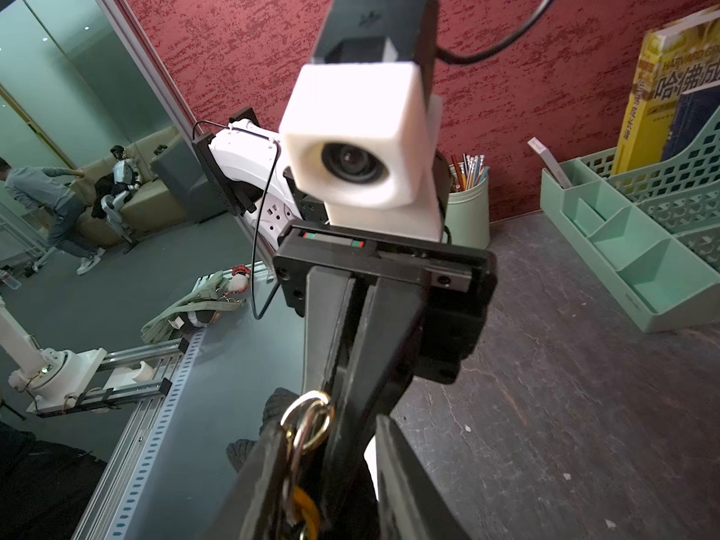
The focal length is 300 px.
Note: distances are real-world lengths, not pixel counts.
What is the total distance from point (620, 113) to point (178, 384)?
107.5 cm

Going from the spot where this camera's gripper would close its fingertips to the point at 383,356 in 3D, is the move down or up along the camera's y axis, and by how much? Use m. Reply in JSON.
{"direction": "up", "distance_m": 0.020}

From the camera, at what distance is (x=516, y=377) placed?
49.7 cm

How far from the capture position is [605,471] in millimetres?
399

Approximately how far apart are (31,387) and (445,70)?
45.16 inches

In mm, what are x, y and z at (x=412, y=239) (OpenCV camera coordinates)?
(23, -13, 143)

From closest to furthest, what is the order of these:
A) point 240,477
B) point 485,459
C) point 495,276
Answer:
point 240,477
point 495,276
point 485,459

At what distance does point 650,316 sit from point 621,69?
0.42 metres

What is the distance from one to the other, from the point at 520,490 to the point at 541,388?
0.445ft

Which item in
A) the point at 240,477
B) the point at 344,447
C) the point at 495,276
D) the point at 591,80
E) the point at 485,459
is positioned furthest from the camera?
the point at 591,80

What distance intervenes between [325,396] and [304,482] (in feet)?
0.09

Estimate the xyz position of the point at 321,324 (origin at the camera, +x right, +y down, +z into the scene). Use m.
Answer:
(-0.016, 0.020, 0.119)

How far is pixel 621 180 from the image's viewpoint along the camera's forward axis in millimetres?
600

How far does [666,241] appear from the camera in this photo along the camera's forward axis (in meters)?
0.48

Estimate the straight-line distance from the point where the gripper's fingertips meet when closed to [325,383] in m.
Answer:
0.02

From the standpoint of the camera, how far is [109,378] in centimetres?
74.0

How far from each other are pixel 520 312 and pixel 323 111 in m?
0.58

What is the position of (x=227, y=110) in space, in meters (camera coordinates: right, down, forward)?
(-0.279, -0.314, 0.605)

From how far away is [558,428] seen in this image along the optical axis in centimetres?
44.0

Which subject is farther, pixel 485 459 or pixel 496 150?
pixel 496 150

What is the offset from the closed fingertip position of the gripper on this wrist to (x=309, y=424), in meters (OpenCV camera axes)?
(-0.006, -0.003, 0.001)

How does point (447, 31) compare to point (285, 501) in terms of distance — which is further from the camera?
point (447, 31)

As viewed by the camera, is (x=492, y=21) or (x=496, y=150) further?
(x=496, y=150)

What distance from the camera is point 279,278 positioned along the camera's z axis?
148mm

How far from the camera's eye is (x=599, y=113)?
64.5 cm

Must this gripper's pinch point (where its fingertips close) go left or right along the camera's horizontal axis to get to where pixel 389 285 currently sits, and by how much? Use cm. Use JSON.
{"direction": "right", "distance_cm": 2.1}

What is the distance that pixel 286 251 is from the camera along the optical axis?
0.14 meters
